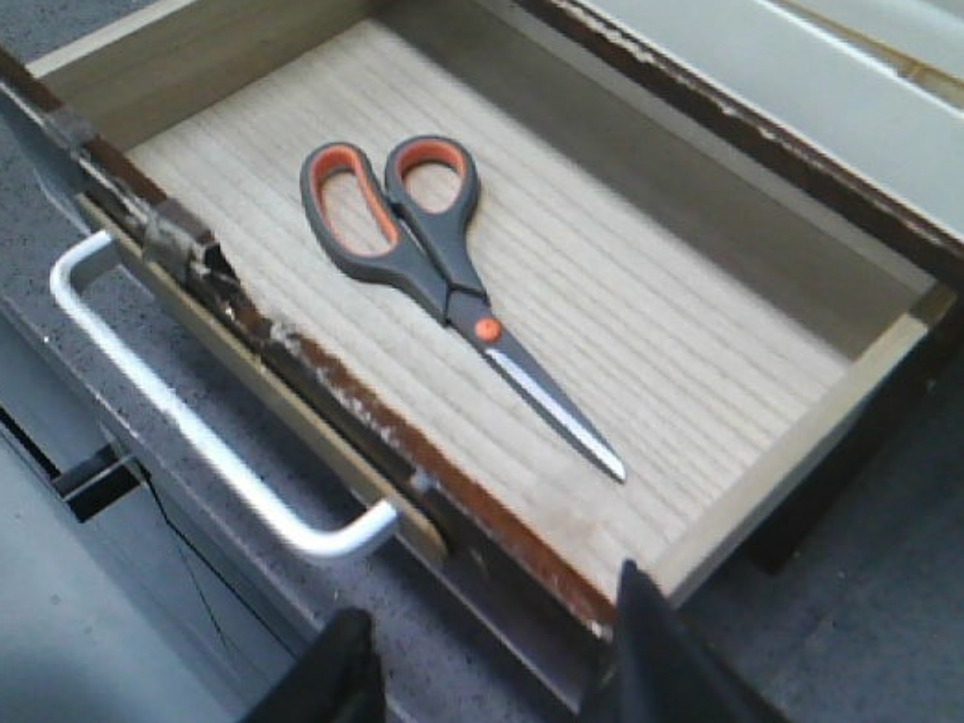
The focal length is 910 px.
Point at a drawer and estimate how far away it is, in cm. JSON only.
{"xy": [720, 320], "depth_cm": 36.5}
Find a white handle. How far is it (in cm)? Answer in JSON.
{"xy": [91, 257], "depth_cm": 33.2}
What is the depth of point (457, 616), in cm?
41.8
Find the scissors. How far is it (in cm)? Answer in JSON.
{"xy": [424, 265], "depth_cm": 36.4}
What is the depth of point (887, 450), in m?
0.481
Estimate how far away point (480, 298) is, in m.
0.361
